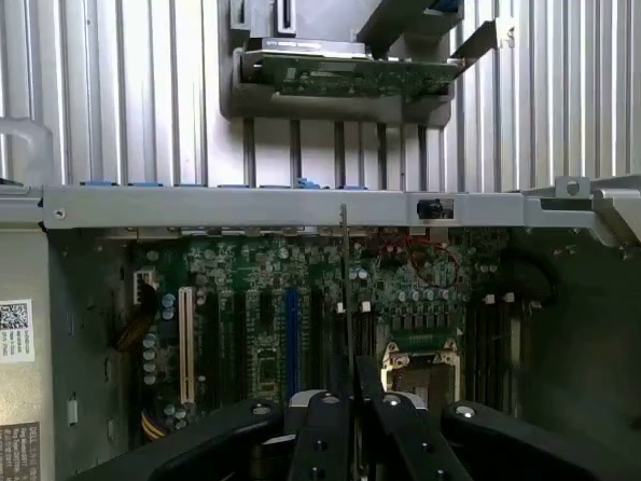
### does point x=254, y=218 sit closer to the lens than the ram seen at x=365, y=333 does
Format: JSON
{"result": true}

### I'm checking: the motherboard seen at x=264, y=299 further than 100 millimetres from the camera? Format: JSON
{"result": true}

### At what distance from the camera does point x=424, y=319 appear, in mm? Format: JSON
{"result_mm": 370}

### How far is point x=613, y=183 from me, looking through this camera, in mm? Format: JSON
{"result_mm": 269}

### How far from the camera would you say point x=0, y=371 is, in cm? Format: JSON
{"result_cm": 17.0}

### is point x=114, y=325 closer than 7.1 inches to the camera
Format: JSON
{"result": false}

